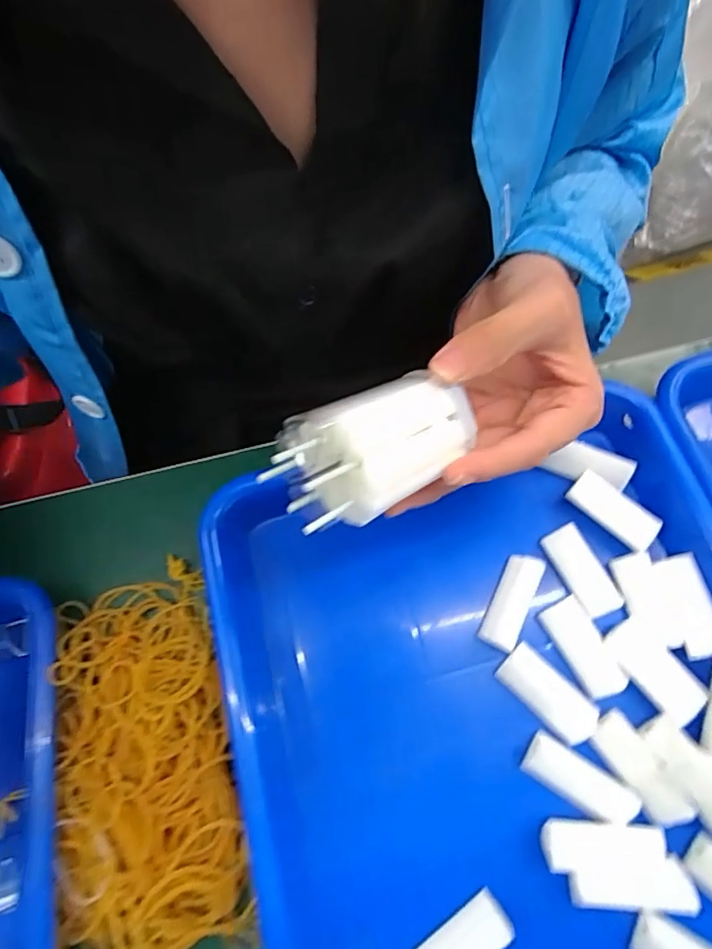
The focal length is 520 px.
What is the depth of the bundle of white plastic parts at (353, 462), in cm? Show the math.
Endpoints: (256, 479), (468, 400)
Actual size ~ 7.8 cm
Size in the image = sqrt((468 - 256)**2 + (479 - 400)**2) = 226 px
Distance = focal length * actual size / size in the image = 520 * 7.8 / 226 = 17.9 cm
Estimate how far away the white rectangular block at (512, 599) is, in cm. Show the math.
Endpoints: (530, 556), (494, 647)
Actual size ~ 4.9 cm
Size in the image = sqrt((530 - 494)**2 + (647 - 556)**2) = 98 px
Distance = focal length * actual size / size in the image = 520 * 4.9 / 98 = 26.0 cm
